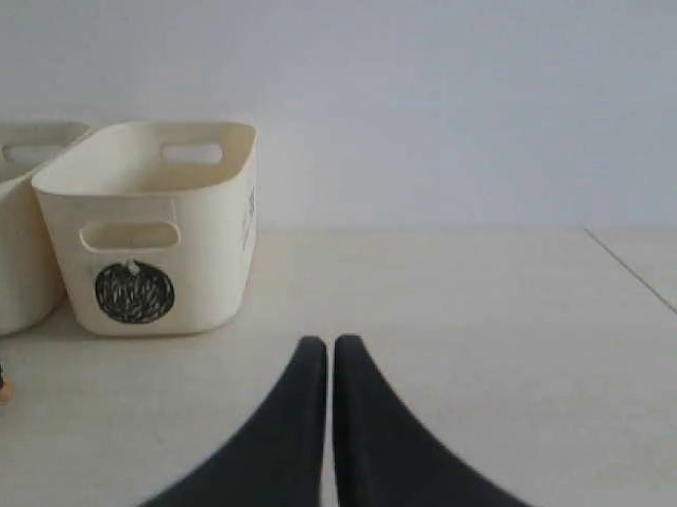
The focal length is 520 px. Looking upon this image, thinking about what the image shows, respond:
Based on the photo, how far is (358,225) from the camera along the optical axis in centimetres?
69.3

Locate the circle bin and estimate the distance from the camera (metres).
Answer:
(158,234), 0.466 metres

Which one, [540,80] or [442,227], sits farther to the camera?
[442,227]

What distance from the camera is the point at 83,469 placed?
14.19 inches

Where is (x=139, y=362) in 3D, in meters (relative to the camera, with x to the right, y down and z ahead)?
(-0.171, 0.094, 0.458)

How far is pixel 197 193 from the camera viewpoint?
1.369 ft

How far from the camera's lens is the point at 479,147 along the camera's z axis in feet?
2.12

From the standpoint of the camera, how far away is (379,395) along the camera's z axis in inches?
3.54

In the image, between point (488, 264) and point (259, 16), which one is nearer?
point (259, 16)

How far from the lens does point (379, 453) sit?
73 millimetres

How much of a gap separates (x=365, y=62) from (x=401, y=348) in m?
0.33

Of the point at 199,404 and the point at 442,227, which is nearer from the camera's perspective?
the point at 199,404

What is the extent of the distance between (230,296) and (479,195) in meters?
0.36

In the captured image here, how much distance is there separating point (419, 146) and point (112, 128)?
14.25 inches

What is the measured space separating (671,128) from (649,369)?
346mm

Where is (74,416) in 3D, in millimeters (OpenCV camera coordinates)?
(-199, 123, 404)

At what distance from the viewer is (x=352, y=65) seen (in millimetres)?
596

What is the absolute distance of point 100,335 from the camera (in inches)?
19.41
